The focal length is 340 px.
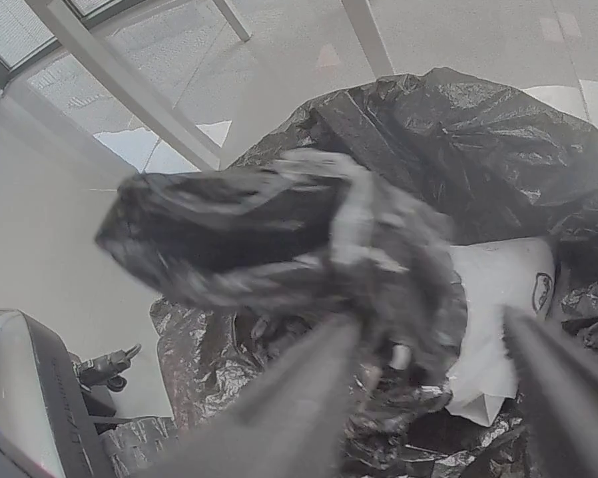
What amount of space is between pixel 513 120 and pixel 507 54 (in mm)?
403

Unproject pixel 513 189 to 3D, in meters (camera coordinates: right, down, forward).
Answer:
(0.090, -0.017, 0.127)

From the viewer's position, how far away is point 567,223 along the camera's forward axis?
11.1 centimetres

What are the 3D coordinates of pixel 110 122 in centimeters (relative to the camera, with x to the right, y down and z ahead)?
(-51.7, -26.7, 88.6)

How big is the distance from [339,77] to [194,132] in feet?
1.02

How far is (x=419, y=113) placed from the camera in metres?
0.15

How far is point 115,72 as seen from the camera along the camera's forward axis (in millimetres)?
407

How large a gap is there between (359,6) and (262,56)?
1.417ft

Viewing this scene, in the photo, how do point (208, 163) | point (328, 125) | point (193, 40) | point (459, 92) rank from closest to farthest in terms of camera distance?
point (459, 92) → point (328, 125) → point (208, 163) → point (193, 40)

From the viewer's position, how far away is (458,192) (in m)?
0.16

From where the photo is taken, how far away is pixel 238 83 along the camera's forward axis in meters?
0.68

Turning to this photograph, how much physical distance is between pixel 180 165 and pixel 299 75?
27.6cm

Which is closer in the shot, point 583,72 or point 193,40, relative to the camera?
point 583,72

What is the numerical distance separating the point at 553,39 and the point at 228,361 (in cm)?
55.5

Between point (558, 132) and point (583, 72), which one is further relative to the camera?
point (583, 72)

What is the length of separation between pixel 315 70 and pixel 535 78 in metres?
0.38

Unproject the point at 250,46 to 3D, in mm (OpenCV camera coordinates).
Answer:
(-131, -414, 715)

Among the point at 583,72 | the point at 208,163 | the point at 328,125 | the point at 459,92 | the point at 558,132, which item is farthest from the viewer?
the point at 208,163

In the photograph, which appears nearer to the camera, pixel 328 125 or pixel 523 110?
pixel 523 110

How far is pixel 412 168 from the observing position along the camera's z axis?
17.1cm

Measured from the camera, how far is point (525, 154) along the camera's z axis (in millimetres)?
117

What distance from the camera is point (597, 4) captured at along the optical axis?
321 millimetres

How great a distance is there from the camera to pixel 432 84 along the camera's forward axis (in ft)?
0.49
